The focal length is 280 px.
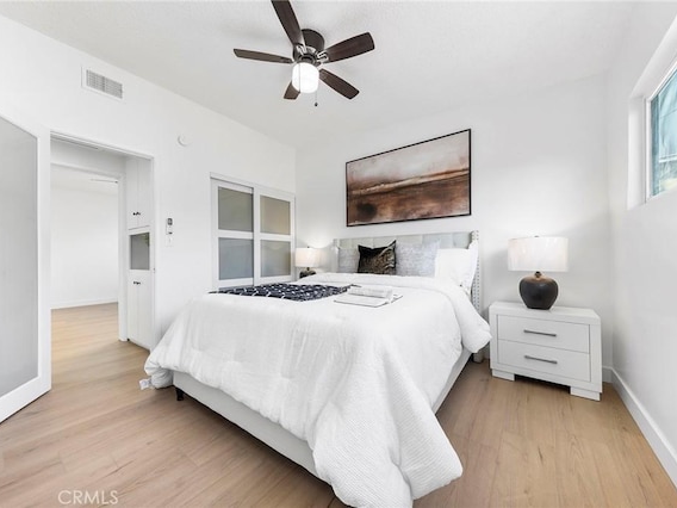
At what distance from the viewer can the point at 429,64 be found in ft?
7.44

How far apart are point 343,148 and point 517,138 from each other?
1.92m

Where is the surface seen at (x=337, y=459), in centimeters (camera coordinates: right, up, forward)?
(-1, -71, 95)

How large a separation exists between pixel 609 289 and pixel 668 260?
3.67 feet

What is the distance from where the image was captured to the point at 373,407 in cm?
100

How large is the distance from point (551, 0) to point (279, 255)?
11.2 feet

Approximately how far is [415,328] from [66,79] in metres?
3.01

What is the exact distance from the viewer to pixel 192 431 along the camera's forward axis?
154 cm

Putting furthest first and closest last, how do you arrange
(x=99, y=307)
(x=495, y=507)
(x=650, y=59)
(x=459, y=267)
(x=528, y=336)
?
(x=99, y=307) → (x=459, y=267) → (x=528, y=336) → (x=650, y=59) → (x=495, y=507)

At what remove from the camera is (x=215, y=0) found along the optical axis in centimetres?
165

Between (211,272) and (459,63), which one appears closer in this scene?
(459,63)

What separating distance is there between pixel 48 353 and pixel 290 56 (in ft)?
9.45

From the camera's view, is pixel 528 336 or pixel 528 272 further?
pixel 528 272

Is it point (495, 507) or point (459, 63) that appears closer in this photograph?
point (495, 507)

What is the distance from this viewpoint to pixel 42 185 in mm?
1936

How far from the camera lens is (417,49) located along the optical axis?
2.09 m

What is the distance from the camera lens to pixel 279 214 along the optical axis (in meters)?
3.95

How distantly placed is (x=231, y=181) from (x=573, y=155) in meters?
3.35

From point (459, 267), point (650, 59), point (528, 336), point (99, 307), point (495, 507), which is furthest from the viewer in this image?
point (99, 307)

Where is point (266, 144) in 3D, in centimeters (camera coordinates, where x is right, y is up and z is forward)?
(-98, 146, 366)

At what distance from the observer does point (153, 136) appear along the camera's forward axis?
2513 mm

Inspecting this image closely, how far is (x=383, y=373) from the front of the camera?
106 cm

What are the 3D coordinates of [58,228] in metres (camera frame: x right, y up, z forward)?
(-5.64, 0.52, 5.32)
